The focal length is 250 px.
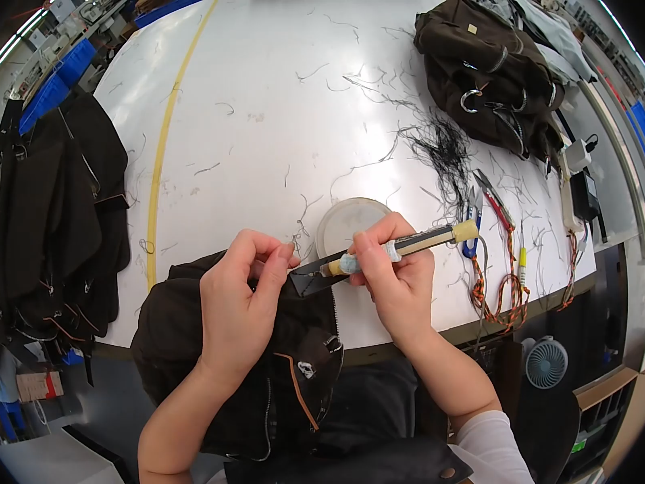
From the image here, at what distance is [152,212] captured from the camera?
30.8 centimetres

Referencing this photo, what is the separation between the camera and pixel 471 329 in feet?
0.863

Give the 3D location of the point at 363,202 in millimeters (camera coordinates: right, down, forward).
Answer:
(44, -41, 259)

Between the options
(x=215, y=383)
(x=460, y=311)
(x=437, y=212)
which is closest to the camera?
(x=215, y=383)

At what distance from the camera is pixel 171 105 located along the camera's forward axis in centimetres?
34.0

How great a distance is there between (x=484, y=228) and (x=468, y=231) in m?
0.170

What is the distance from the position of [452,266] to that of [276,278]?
0.714 ft

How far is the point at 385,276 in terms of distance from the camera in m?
0.168

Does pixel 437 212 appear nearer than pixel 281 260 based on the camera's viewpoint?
No

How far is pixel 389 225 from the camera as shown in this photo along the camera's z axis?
0.599 ft

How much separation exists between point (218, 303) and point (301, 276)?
7.7 cm

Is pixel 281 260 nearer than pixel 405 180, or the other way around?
pixel 281 260

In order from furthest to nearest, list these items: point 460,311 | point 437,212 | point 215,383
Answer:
1. point 437,212
2. point 460,311
3. point 215,383

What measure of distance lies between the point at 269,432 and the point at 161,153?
1.428ft

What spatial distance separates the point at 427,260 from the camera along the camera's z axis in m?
0.180

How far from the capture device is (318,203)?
0.982ft

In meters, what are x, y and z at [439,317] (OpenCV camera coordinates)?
(0.141, 0.091, 0.265)

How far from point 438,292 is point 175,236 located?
35.0 centimetres

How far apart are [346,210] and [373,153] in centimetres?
10.9

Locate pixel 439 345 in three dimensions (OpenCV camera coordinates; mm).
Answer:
(114, 99, 206)

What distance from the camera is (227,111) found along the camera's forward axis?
330mm

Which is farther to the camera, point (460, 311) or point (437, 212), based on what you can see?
point (437, 212)

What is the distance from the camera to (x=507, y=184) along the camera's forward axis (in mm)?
295
